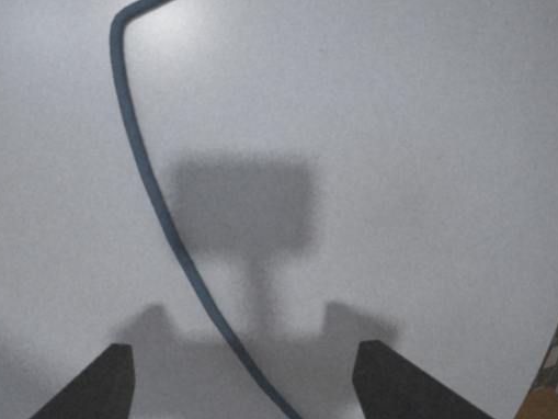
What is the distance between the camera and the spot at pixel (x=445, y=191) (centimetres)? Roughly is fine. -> It's about 17 cm away.
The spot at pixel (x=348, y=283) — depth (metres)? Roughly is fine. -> I'd say 0.17 m.
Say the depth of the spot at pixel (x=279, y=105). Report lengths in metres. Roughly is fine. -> Depth: 0.15 m.
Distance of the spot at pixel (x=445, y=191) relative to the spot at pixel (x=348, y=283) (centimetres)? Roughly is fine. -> roughly 6 cm
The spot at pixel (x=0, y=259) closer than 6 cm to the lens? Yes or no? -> no
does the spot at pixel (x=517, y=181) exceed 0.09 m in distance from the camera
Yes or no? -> yes
